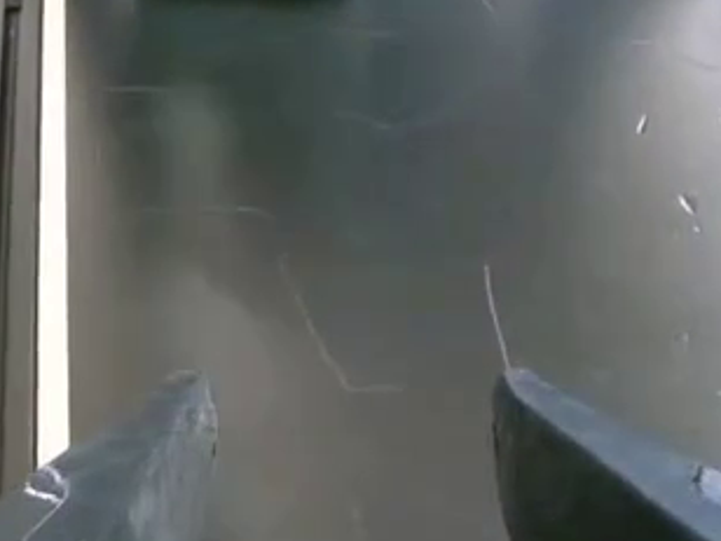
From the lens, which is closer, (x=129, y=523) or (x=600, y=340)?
(x=129, y=523)

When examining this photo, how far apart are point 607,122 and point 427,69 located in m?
0.06

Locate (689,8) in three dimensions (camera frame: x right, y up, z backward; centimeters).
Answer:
(12.2, 9.8, -29.9)

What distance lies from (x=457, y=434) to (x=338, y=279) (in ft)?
0.18

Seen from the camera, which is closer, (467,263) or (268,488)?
(268,488)

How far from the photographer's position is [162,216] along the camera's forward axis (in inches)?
8.82

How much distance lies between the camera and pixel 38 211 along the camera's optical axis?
0.22 metres

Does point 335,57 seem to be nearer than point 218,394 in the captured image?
No

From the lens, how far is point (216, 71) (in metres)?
0.26

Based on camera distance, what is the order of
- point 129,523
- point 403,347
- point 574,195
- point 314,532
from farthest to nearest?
point 574,195 > point 403,347 > point 314,532 > point 129,523

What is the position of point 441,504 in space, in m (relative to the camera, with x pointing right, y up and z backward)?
(0.019, -0.057, -0.189)

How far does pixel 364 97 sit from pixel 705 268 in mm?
118

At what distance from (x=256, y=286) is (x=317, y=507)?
0.06m

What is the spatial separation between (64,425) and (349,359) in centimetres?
7.6

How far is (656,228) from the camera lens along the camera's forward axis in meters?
0.24

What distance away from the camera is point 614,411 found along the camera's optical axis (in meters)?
0.21

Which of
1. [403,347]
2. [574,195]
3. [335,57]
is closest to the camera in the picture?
[403,347]

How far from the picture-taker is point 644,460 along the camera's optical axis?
80 millimetres

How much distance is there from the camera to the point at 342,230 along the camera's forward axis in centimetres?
22.9

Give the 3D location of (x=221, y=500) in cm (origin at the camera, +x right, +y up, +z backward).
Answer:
(-3.4, -5.6, -18.3)

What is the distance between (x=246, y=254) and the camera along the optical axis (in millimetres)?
220

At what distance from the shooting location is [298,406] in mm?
198

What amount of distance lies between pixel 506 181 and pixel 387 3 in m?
0.09
